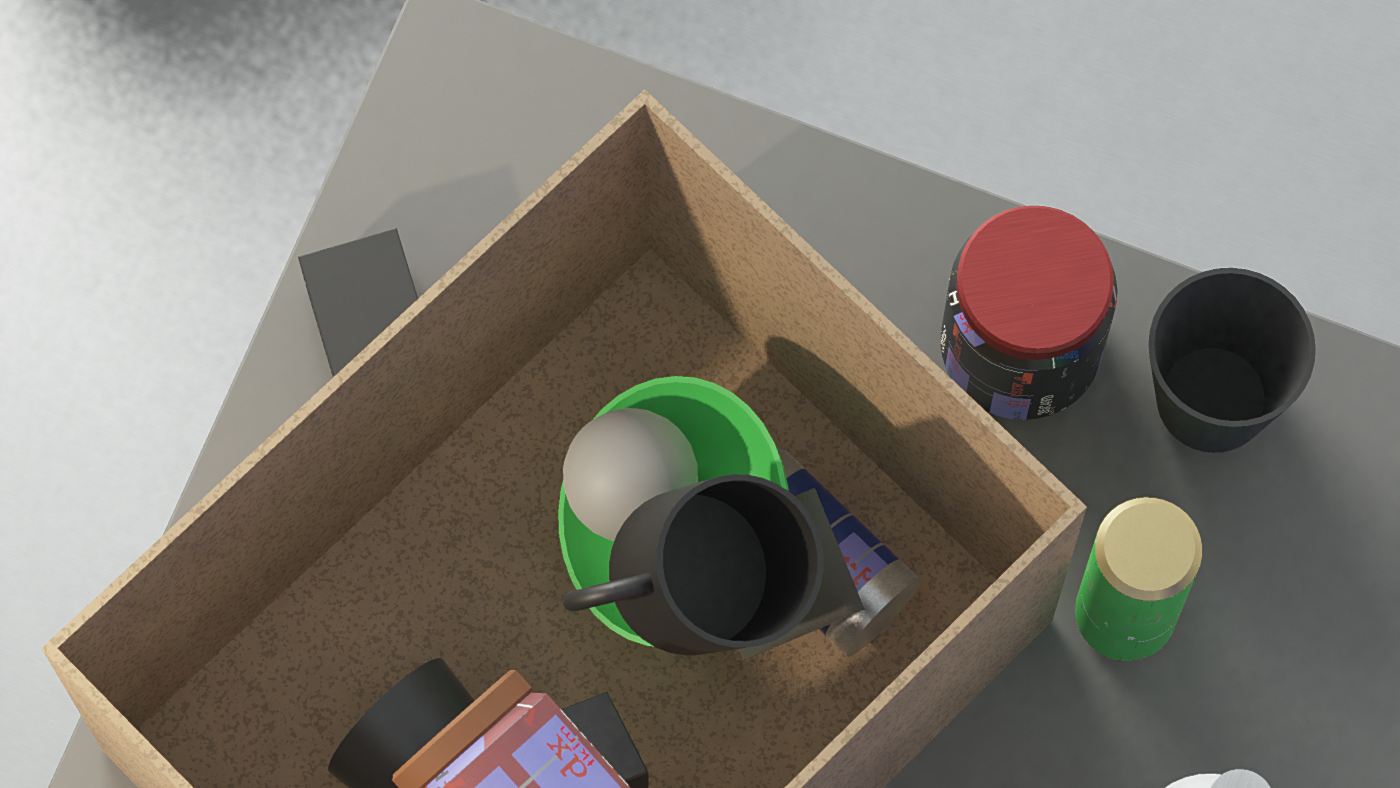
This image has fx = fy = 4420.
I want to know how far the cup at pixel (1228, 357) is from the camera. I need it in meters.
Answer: about 2.35 metres
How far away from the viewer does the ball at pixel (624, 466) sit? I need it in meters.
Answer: about 2.22 metres
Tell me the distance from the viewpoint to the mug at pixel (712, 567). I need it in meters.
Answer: about 2.19 metres
